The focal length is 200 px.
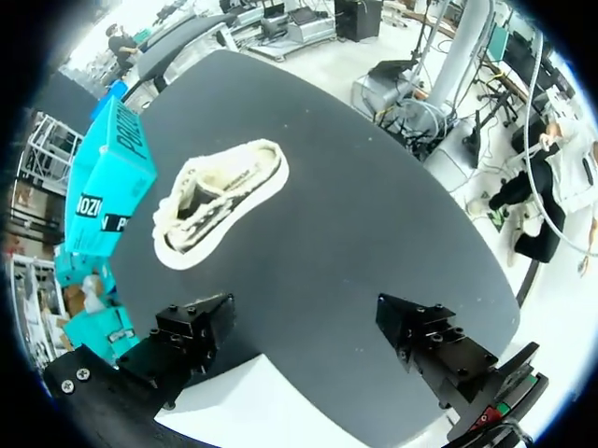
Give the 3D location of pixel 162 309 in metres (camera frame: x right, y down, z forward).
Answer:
(-0.279, 0.157, 0.289)

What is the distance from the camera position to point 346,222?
0.892ft

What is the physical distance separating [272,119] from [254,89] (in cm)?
12.1

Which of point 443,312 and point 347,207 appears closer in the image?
point 443,312

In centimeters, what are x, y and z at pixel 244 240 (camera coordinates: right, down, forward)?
(-9.0, 1.7, 28.7)

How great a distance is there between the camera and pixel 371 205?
0.889ft

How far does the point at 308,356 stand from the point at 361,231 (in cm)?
19.7

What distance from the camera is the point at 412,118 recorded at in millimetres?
884

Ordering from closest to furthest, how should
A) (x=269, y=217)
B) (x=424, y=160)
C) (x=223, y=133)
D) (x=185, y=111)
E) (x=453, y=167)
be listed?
(x=269, y=217) < (x=223, y=133) < (x=185, y=111) < (x=453, y=167) < (x=424, y=160)

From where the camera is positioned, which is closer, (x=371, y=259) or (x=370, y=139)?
(x=371, y=259)

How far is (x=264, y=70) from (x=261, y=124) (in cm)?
19.8

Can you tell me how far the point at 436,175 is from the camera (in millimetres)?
858

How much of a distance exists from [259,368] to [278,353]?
0.139ft

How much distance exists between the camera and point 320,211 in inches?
10.99

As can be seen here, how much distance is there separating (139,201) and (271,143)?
1.144ft

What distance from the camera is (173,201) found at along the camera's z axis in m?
0.23

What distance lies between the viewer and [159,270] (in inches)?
11.92

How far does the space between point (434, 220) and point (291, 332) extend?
0.880 feet

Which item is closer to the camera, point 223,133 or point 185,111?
point 223,133

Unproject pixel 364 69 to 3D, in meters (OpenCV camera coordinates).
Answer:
(0.516, -1.372, 1.223)

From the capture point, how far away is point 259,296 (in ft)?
0.89

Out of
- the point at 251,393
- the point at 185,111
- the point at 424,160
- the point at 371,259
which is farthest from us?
the point at 424,160

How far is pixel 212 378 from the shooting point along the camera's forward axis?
0.828ft
